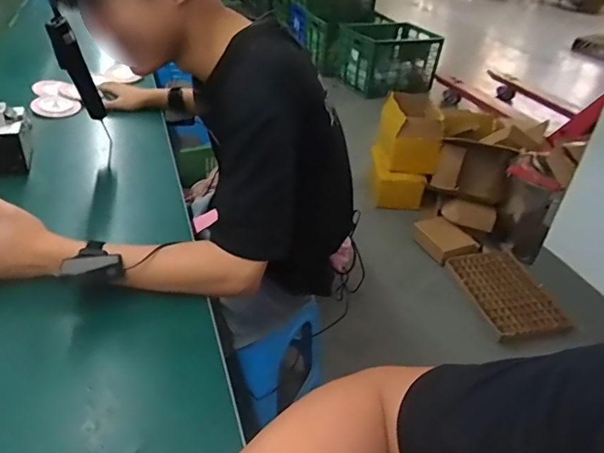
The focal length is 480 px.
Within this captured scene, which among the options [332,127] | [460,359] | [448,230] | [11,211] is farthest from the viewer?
[448,230]

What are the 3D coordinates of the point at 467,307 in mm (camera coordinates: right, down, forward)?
(574, 282, 1661)

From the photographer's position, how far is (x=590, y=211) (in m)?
1.42

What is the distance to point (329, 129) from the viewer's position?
0.79m

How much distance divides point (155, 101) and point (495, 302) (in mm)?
1312

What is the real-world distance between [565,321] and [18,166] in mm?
1657

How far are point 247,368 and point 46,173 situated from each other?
844 millimetres

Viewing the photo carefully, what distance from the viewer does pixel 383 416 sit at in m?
0.34

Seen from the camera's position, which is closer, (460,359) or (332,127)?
(332,127)

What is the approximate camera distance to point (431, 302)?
1607 mm

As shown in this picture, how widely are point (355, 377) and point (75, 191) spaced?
1.27 metres

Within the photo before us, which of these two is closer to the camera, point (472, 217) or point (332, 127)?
point (332, 127)

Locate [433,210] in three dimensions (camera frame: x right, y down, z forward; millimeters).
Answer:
(600, -73, 2177)

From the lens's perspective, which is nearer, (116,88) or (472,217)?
(116,88)

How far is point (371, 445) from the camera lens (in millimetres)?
330

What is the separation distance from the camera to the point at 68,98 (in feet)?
3.67

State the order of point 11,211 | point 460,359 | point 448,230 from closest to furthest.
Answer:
point 11,211 < point 460,359 < point 448,230

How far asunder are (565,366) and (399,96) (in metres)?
2.17

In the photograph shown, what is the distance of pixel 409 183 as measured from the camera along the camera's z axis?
86.04 inches

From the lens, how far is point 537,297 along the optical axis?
1716 millimetres

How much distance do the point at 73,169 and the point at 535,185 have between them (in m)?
1.63

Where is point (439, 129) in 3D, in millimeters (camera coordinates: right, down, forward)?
(616, -432, 2132)

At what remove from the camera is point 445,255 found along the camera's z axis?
1925 millimetres
